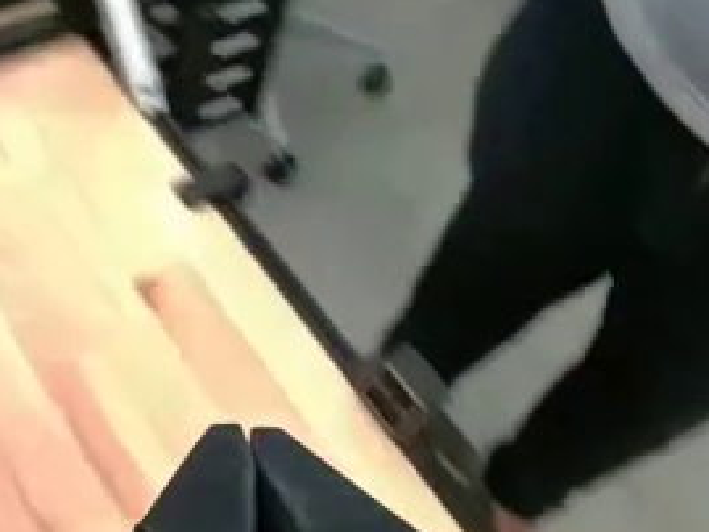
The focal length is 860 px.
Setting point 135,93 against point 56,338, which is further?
point 135,93

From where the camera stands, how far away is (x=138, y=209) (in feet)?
2.057

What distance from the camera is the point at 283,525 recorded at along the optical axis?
0.084 m

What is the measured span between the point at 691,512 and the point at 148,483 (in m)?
1.334

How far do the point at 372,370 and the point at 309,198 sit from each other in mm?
1232

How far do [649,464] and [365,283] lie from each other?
0.596 metres

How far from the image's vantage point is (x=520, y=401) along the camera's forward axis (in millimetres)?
1615

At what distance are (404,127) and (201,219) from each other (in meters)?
1.398

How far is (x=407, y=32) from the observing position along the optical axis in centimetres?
219.0

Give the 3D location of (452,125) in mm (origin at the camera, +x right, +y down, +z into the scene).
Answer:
(208, -319, 2043)

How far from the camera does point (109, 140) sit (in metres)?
0.657

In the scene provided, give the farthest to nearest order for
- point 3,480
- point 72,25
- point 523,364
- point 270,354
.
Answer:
1. point 523,364
2. point 72,25
3. point 270,354
4. point 3,480

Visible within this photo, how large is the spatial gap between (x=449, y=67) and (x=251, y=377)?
5.596ft

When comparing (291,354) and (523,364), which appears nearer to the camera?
(291,354)

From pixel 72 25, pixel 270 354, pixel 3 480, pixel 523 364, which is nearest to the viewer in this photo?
pixel 3 480

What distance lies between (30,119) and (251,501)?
2.071 feet

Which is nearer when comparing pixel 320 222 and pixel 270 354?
pixel 270 354

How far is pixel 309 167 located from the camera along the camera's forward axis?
1835 millimetres

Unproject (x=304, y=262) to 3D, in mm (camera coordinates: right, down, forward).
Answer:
(-103, -7, 1685)

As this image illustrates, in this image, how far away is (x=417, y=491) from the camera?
56.2 centimetres

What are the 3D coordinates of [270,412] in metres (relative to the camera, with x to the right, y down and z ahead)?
(-0.057, 0.097, 0.563)

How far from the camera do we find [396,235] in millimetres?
1792

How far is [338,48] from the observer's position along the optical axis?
203.2 cm
